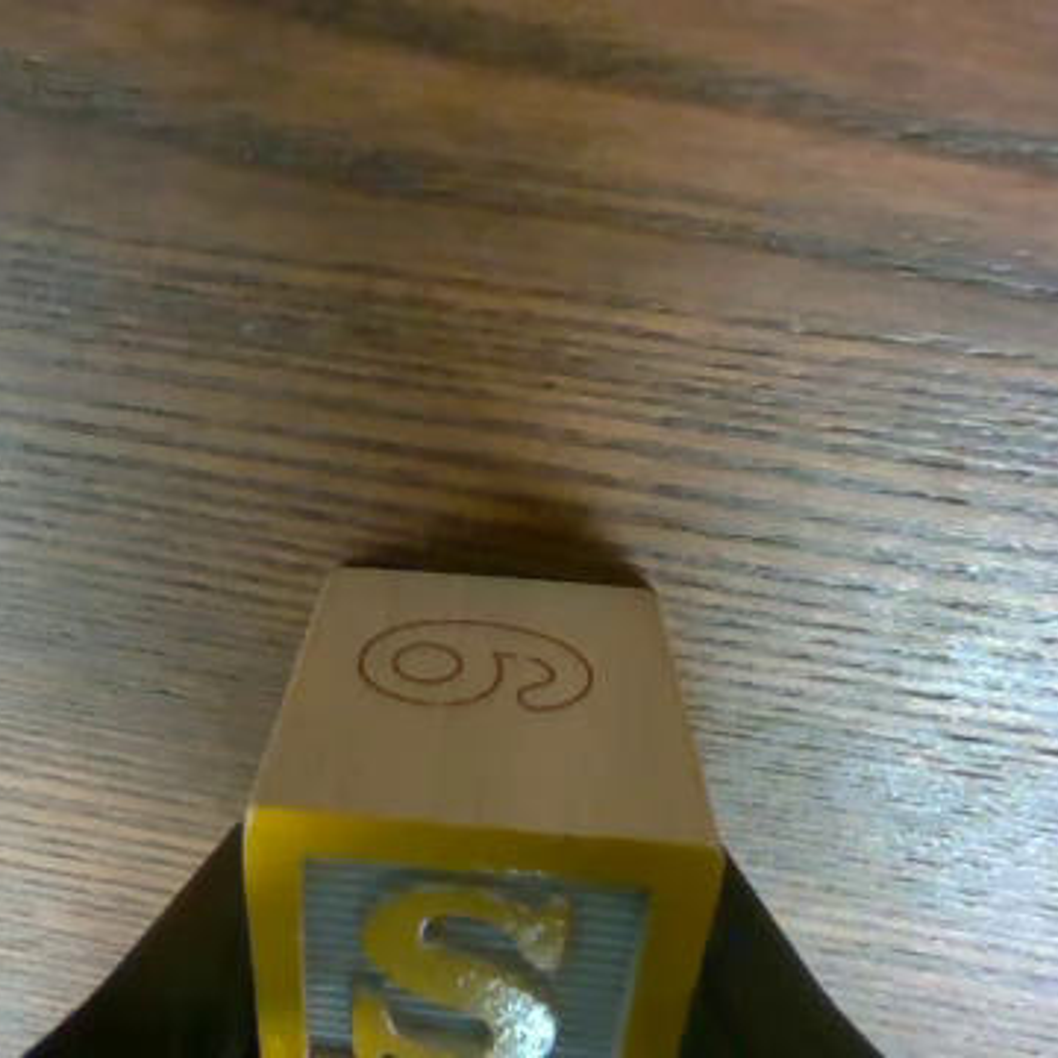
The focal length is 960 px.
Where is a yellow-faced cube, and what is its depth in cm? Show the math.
Location: (486, 850)
Endpoints: (251, 814), (709, 814)
Apparent size = 709 - 251 = 458 px
Actual size: about 3.1 cm
Depth = focal length * actual size / apparent size = 960 * 3.1 / 458 = 6.5 cm
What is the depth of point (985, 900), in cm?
9.7
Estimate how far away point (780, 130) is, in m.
0.067
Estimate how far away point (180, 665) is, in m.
0.095
